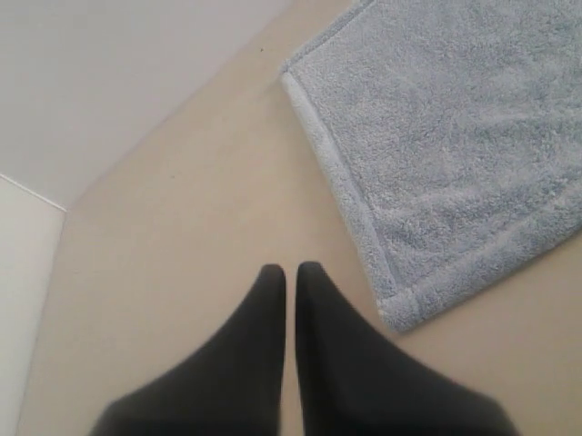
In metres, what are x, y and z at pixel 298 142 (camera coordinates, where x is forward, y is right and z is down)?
(0.426, 0.009, -0.053)

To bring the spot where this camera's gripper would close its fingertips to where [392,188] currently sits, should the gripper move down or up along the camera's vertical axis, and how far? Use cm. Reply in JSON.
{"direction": "up", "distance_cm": 3.8}

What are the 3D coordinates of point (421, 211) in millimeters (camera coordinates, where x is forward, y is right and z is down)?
(294, 87, 9)

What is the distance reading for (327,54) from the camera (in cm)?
47.7

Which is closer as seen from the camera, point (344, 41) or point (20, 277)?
point (344, 41)

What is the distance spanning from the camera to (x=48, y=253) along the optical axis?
687mm

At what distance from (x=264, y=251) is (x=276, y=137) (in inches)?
5.27

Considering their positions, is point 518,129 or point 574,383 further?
point 518,129

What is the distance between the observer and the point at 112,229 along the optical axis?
23.34 inches

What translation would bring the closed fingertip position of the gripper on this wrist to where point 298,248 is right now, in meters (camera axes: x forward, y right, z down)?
(0.230, 0.006, 0.008)

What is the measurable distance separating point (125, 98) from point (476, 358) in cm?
59.2

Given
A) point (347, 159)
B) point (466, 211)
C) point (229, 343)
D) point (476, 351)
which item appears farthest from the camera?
point (347, 159)

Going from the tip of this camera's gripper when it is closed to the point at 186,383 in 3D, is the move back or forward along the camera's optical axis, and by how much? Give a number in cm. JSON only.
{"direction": "back", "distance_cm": 5.9}

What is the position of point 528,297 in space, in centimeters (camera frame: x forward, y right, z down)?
(23.1, 12.2, 5.1)

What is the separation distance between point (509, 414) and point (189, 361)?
0.197m

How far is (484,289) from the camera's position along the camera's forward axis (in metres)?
0.248

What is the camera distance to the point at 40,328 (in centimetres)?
56.9

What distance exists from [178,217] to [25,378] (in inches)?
11.40

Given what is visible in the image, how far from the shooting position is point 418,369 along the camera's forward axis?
6.8 centimetres

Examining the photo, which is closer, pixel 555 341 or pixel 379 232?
pixel 555 341

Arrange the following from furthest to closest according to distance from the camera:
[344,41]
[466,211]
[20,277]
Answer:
[20,277] > [344,41] > [466,211]

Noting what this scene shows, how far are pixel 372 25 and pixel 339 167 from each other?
176 millimetres

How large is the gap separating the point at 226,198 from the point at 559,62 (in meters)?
0.302

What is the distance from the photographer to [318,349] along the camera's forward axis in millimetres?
75

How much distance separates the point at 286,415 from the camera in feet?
0.943

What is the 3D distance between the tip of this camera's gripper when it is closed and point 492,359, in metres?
0.155

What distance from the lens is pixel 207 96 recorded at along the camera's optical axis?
2.062 feet
